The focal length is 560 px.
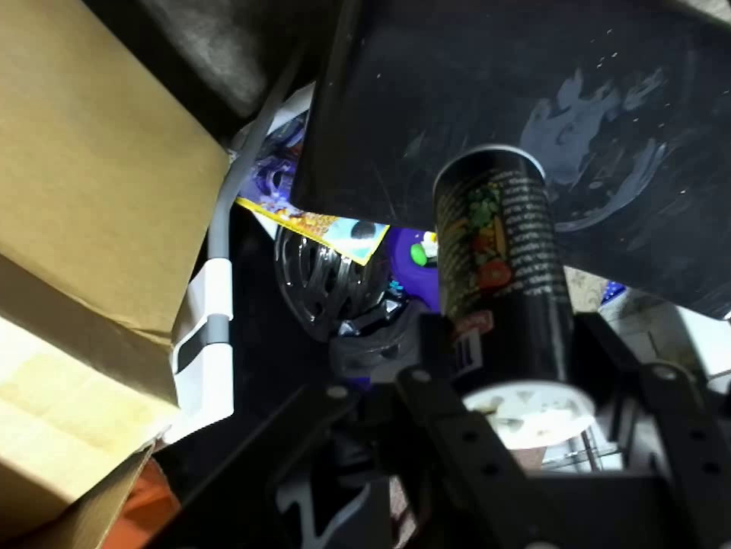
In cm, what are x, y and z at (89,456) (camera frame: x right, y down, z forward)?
(-20.1, 13.3, 42.6)

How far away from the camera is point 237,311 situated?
93.8 centimetres

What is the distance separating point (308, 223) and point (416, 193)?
18.06 inches

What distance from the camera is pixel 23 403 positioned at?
0.390m

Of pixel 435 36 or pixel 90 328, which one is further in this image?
pixel 90 328

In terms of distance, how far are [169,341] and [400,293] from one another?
56.0cm

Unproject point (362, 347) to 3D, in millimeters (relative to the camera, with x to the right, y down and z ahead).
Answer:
(-4, 122, 935)

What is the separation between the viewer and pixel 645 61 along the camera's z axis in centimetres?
37.1

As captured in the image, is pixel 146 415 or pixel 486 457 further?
pixel 146 415

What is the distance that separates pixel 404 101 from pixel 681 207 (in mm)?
258

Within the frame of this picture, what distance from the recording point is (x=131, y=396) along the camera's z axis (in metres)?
0.404

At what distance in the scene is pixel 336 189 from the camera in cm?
45.0

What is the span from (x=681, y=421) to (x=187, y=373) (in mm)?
540

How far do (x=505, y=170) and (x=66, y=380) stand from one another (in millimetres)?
331

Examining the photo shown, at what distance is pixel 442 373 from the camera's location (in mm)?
127

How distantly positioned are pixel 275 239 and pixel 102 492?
1.973 feet

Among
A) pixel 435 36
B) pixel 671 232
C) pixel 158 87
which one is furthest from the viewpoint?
pixel 158 87

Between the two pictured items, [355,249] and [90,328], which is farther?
[355,249]

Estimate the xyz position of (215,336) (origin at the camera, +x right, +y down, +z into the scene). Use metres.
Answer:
(-0.148, 0.062, 0.569)

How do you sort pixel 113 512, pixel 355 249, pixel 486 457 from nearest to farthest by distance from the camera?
pixel 486 457, pixel 113 512, pixel 355 249

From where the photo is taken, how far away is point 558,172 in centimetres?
44.2

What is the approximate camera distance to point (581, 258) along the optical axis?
509 millimetres

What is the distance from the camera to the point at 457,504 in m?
0.083
